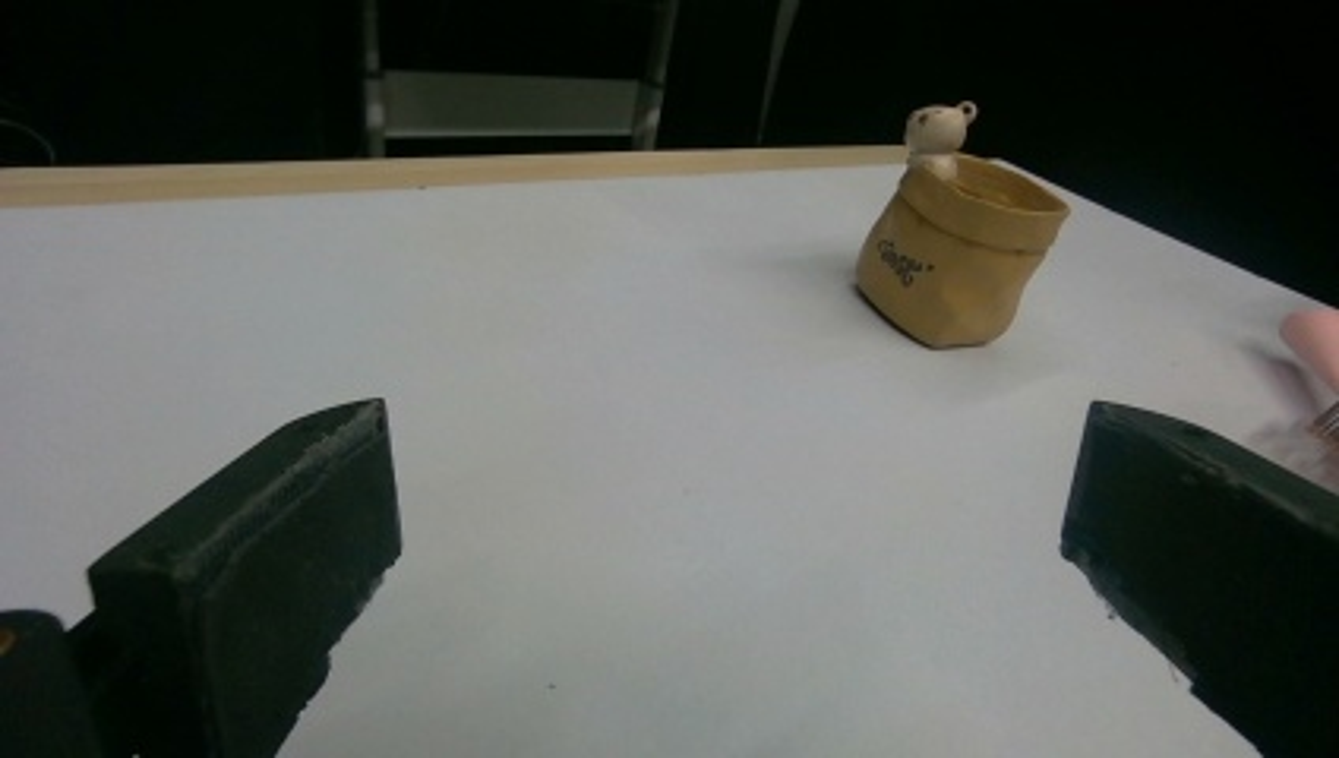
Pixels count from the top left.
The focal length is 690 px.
From the image, the width of the small tan pot @ (964, 228) is estimated at 7.6 cm.
